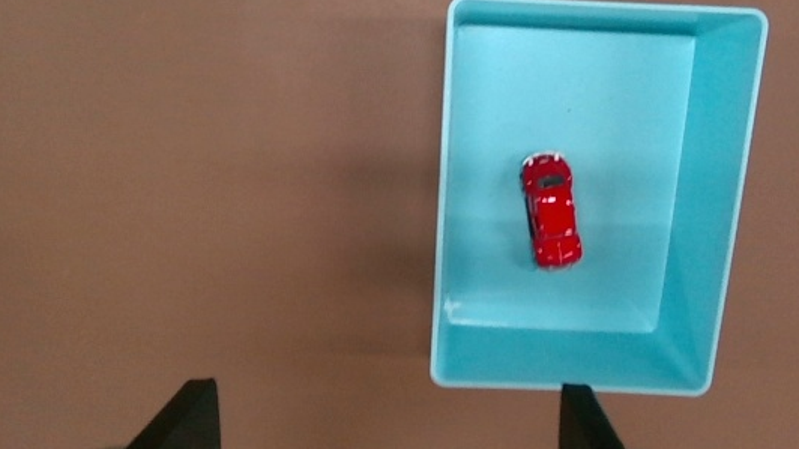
1. Picture the camera frozen in place: which way must the red beetle toy move to reach the horizontal centre of the image?
Left
2. Pretend the robot grabs the red beetle toy and brings it to the blue box at (715, 201). Does the gripper carry it left or right in the frame?
Right
3. Is the red beetle toy narrower than 17 mm or not?
No
